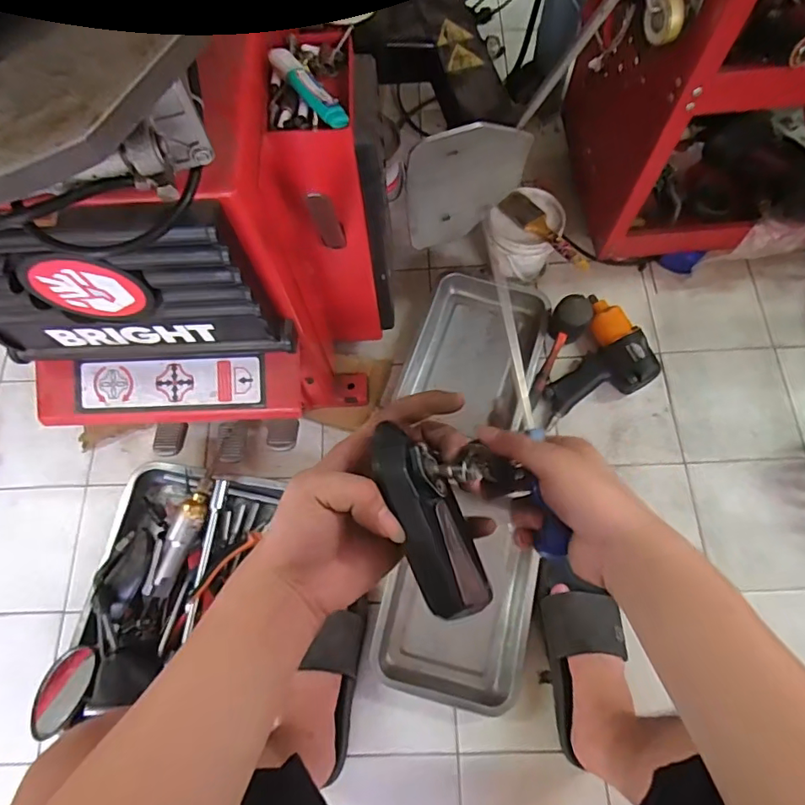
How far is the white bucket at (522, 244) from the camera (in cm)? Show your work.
Edges: (527, 186), (527, 283)
Physical span across the view ≈ 17.0 cm
Apparent span = 283 - 186 = 97 px
Focal length ≈ 520 px
Depth = focal length * physical span / apparent span = 520 * 17.0 / 97 = 91.1 cm
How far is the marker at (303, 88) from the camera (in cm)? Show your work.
Edges: (270, 49), (345, 127)
Physical span across the view ≈ 10.3 cm
Apparent span = sqrt((345 - 270)^2 + (127 - 49)^2) = 108 px
Depth = focal length * physical span / apparent span = 520 * 10.3 / 108 = 49.6 cm
